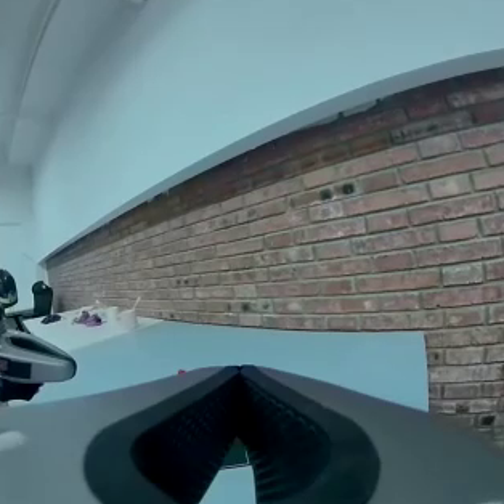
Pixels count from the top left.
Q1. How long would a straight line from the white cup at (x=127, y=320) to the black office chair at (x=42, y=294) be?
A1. 2170 mm

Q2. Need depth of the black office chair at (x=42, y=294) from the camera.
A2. 2356 mm

